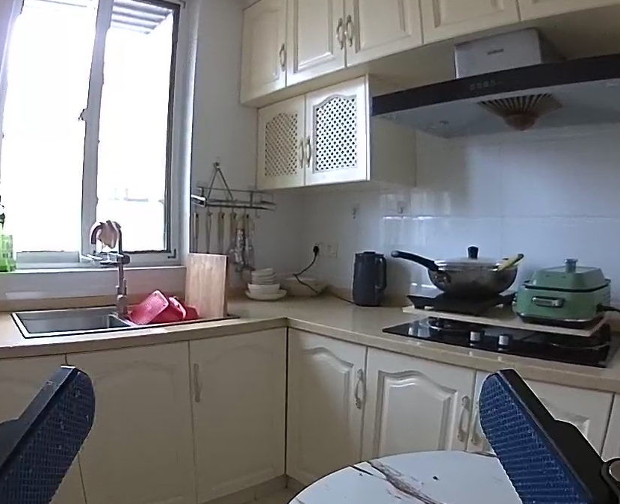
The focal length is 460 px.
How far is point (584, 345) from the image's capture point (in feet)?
3.755

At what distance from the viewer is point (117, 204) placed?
6.316 feet

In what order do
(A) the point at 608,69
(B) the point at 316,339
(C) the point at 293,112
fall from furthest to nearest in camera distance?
(C) the point at 293,112 → (B) the point at 316,339 → (A) the point at 608,69

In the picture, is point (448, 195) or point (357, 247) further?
point (357, 247)

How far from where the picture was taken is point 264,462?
1697 millimetres

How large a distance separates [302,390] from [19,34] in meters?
1.932

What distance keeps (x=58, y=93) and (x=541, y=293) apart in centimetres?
199.3

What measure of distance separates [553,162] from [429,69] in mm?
568

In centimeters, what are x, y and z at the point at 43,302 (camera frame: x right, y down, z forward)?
(-102.7, 20.2, 157.1)

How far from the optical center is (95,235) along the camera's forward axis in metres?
1.599

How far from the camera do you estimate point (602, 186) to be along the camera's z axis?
53.61 inches

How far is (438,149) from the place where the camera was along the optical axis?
6.121 feet

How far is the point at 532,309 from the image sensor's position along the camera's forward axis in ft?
3.766

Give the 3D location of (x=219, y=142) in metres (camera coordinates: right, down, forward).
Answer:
(-0.432, -0.525, 2.141)

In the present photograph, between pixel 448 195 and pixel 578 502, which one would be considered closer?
pixel 578 502

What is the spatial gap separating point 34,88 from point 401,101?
1516 millimetres

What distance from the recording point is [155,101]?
6.744 feet

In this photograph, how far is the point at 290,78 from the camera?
1.931 m

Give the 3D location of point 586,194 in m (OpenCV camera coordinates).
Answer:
(0.976, -0.196, 1.408)

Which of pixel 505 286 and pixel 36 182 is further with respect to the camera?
pixel 36 182

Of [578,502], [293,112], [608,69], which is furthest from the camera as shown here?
[293,112]

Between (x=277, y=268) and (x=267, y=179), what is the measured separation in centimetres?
45.2

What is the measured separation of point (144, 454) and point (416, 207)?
1.447 m
